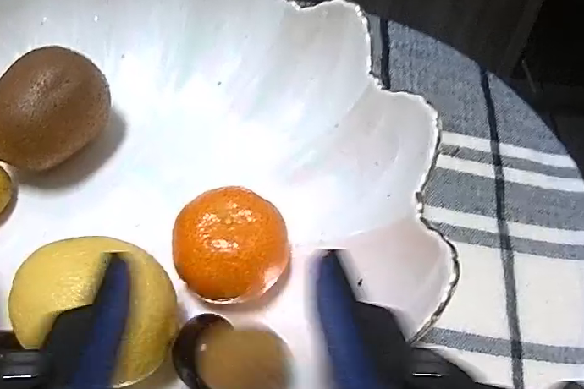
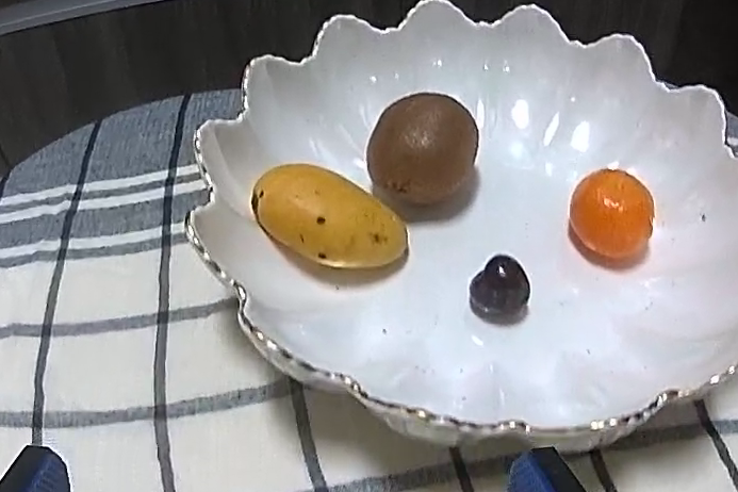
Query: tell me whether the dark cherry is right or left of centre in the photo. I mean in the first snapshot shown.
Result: left
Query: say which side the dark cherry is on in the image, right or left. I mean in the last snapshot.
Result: right
